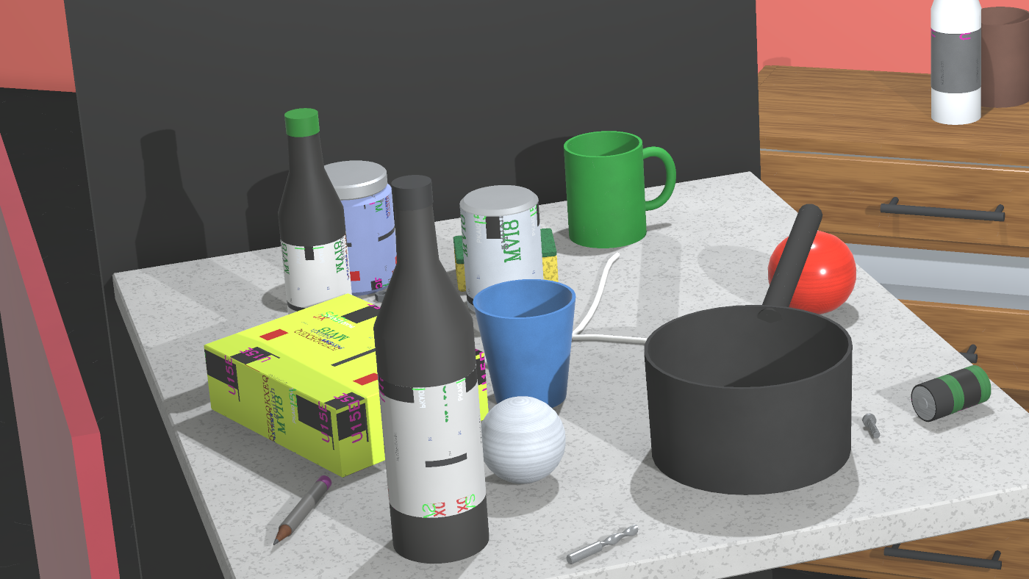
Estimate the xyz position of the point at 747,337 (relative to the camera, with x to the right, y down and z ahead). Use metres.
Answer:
(0.198, 0.041, 2.220)

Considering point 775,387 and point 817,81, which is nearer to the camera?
point 775,387

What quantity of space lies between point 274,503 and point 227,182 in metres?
0.582

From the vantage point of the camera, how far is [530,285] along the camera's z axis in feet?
7.541

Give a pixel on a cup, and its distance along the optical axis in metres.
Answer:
(527, 337), 2.228 metres

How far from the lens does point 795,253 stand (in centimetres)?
227.4

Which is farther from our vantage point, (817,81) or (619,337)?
(817,81)

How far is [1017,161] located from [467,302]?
881 mm

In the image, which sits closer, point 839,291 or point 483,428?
point 483,428

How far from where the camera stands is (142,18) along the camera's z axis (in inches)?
100.39

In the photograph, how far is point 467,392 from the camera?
6.503ft

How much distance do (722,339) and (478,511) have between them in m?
0.312

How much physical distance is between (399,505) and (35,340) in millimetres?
324

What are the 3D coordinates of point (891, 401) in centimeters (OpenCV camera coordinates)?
(32.4, 9.6, 224.0)

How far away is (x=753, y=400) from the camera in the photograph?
2060mm

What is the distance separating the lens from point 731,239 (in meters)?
2.612

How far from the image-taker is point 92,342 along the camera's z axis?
13.909ft

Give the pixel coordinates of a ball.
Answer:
[522, 439]

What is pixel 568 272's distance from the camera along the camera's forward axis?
255.8 cm
